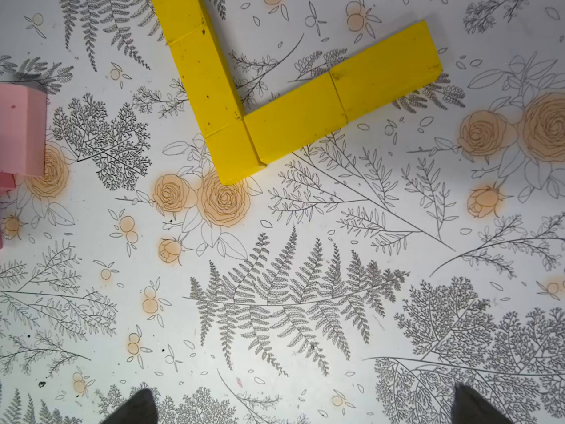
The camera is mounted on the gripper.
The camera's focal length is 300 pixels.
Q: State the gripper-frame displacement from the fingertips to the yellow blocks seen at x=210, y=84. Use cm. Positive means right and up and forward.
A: -6.2, 8.2, 15.4
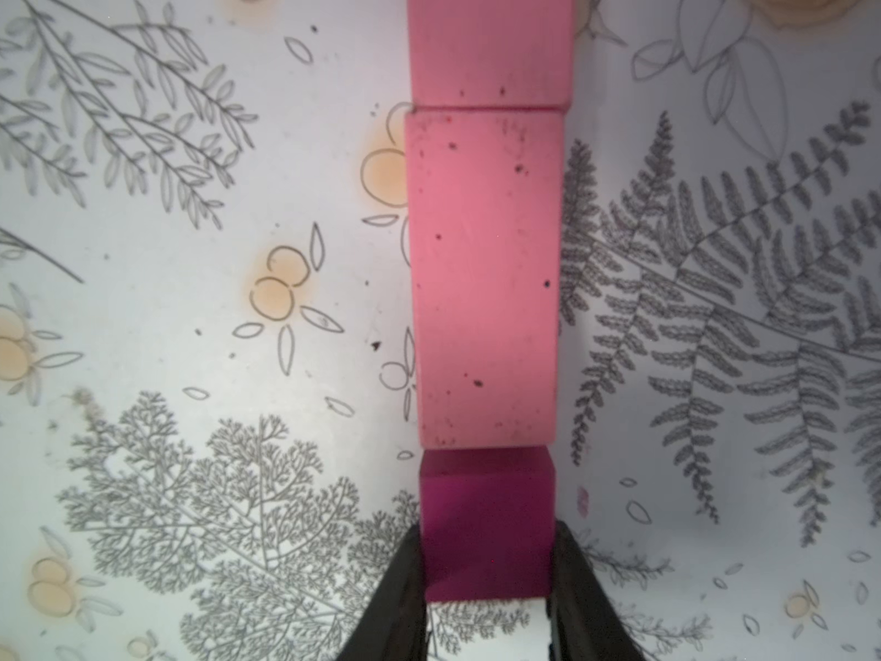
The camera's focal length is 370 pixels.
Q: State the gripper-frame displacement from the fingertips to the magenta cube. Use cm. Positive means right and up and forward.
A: 0.0, 1.7, -0.8
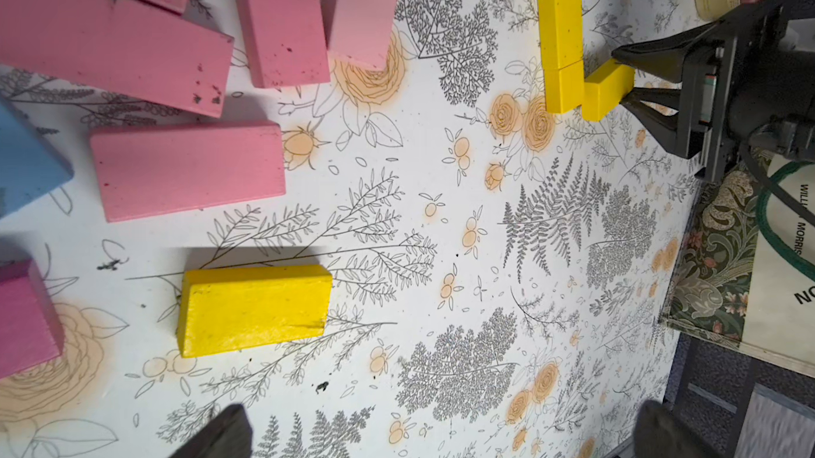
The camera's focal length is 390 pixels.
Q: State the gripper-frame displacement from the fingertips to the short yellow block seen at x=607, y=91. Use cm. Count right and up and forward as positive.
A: 13.6, 1.7, 25.2
